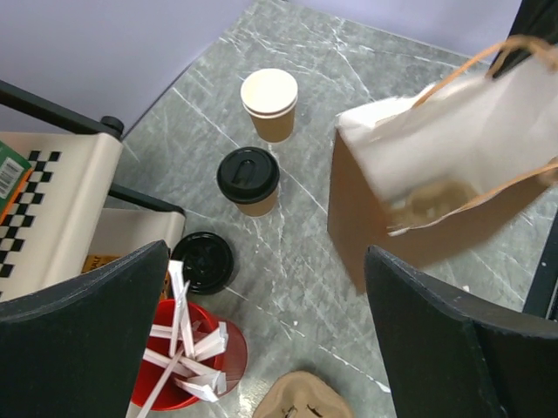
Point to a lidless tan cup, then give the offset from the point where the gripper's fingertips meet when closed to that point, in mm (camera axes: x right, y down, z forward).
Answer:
[269,103], offset (-6, -181, 366)

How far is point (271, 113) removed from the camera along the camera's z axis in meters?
0.513

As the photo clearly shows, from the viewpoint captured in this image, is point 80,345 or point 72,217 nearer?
point 80,345

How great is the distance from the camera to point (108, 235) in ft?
1.747

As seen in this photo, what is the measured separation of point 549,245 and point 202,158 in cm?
56.3

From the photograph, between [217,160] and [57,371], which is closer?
[57,371]

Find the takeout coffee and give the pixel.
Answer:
(248,180)

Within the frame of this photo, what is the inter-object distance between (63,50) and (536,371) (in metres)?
0.631

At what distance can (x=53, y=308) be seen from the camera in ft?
0.254

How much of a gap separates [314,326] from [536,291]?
0.312 m

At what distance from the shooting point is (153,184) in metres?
0.601

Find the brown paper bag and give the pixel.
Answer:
[436,187]

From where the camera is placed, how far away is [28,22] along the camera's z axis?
17.63 inches

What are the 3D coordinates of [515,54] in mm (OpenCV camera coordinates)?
(201, -133, 286)

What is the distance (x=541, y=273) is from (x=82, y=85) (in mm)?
754

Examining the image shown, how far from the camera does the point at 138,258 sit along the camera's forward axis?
122 mm

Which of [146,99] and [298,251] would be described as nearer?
[298,251]

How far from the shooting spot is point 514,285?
471 mm

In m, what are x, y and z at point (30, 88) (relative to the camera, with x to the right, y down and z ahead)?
(-0.359, -0.178, 0.488)

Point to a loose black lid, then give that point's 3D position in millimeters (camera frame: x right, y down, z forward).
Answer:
[202, 260], at (-112, 74, 507)

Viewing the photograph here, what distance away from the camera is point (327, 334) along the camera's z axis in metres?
0.470
